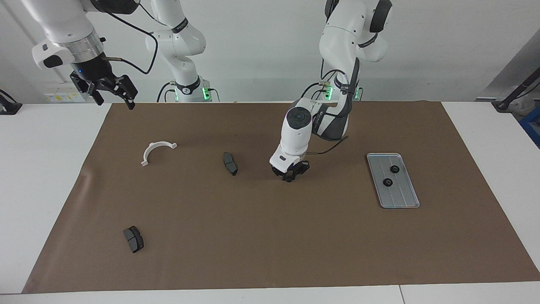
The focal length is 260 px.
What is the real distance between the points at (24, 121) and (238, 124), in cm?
94.1
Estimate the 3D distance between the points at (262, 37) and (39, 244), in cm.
148.3
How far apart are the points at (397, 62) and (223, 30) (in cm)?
122.6
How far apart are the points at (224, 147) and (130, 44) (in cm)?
110.7
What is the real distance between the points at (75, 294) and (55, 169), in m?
0.502
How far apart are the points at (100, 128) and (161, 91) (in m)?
0.396
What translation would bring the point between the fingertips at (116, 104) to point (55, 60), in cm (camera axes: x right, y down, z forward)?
-1.4, -5.7, -18.7
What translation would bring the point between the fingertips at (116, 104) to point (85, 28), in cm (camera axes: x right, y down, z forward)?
4.9, -12.1, -19.0
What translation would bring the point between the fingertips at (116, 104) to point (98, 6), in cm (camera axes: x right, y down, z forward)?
7.0, -17.1, -18.2
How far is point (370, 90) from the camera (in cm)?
205.3
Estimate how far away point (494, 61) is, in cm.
188.1
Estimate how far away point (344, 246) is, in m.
0.854
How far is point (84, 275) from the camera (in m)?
0.789
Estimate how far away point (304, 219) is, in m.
0.905
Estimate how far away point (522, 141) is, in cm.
114.4
